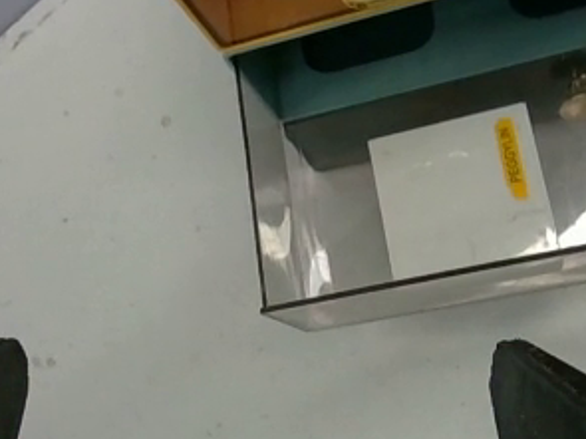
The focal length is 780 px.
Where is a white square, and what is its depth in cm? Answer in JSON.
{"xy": [463, 199], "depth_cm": 35.7}
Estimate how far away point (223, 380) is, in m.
0.476
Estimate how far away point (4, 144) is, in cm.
56.5
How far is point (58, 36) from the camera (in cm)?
57.3
